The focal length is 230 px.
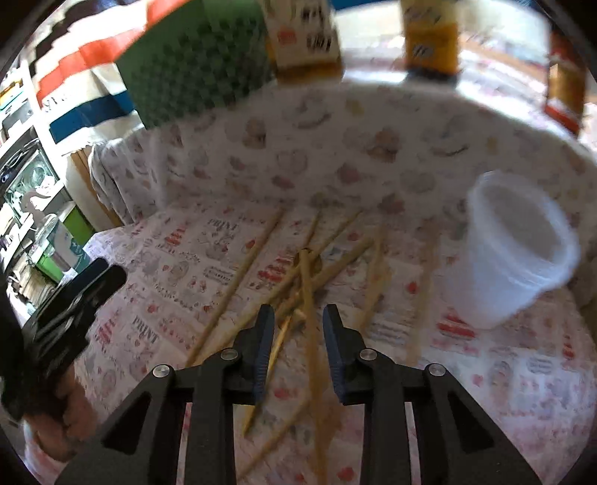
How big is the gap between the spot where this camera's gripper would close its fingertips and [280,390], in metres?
0.074

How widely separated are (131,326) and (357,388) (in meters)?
0.263

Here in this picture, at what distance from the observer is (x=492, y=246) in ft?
0.318

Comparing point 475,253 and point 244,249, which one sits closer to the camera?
point 475,253

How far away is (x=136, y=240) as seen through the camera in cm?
33.8

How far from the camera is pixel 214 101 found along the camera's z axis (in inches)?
7.17

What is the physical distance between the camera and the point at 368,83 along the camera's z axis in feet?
0.494

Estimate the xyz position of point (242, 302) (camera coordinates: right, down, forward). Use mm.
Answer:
(-53, 47, 208)

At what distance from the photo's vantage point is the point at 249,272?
229 mm

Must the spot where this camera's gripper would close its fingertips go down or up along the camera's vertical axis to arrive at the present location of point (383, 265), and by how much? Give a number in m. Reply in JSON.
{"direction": "up", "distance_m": 0.024}

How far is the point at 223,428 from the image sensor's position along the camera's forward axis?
0.144ft

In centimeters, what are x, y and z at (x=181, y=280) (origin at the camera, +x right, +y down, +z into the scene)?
(-13.4, 3.3, 23.8)

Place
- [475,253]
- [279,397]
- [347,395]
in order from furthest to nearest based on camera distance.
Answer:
1. [279,397]
2. [475,253]
3. [347,395]

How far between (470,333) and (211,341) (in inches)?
9.05

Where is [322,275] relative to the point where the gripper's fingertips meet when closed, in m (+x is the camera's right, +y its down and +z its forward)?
(0.021, -0.015, 0.081)

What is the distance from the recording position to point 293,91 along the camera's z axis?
0.569ft

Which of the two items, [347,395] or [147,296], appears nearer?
[347,395]

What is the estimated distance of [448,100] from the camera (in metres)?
0.126

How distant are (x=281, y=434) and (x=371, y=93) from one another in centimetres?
27.6

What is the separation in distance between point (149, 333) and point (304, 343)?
0.546ft

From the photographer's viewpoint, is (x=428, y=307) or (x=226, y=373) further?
(x=428, y=307)

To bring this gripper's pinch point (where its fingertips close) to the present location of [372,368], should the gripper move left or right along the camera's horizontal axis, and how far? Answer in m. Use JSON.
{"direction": "right", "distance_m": 0.023}

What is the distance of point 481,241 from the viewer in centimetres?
10.7

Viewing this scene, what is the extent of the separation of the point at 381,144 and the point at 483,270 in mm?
139

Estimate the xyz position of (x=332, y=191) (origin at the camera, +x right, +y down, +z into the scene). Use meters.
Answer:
(0.038, -0.068, 0.250)

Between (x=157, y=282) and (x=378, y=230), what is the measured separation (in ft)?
0.876

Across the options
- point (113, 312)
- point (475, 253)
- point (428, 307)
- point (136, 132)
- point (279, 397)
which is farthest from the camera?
point (136, 132)
